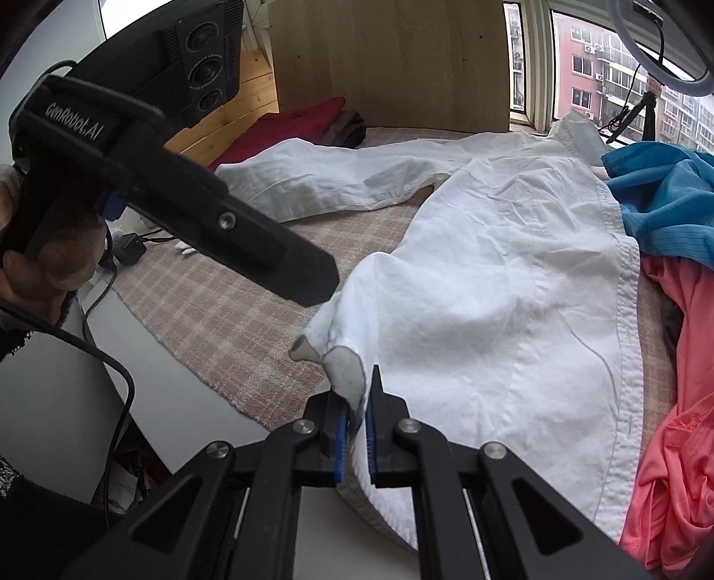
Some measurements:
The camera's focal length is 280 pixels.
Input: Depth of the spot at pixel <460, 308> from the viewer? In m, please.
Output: 0.166m
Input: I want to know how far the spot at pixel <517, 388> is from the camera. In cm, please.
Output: 13.7cm
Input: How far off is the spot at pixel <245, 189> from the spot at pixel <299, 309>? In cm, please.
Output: 18.1cm
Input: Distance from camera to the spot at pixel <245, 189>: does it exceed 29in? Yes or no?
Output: no
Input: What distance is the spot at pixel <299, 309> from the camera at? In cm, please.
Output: 21.7cm
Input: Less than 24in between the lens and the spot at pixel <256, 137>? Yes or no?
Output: yes
